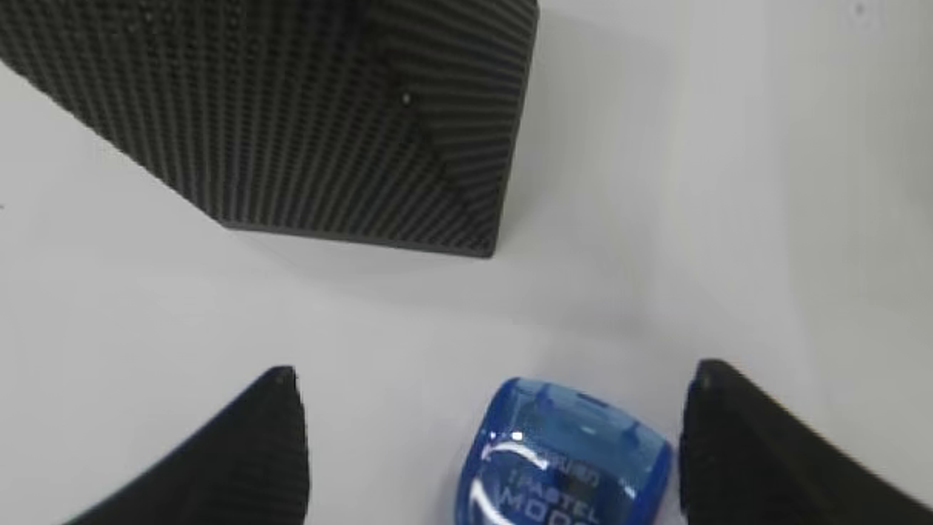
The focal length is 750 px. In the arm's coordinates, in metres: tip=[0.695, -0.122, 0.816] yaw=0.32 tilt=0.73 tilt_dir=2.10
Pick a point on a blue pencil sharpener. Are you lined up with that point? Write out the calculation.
Blue pencil sharpener: pixel (565, 518)
Spot straight below the gripper: (514, 397)
Error right in the image ~ 0.010 m
Error up in the image ~ -0.022 m
Image right, in the arm's axes = (cos(yaw), sin(yaw)) = (cos(0.32), sin(0.32)) = (0.949, 0.315)
Image up, in the arm's axes = (-sin(yaw), cos(yaw)) = (-0.315, 0.949)
Move = error right * image right + error up * image up = 0.010 * (0.949, 0.315) + (-0.022) * (-0.315, 0.949) = (0.016, -0.018) m
Goal = tip + move = (0.695, -0.122) + (0.016, -0.018) = (0.711, -0.140) m
Length of the move = sqrt(0.016**2 + (-0.018)**2) = 0.024 m
Lined up (within 0.02 m)? 0.024 >= 0.02, so no
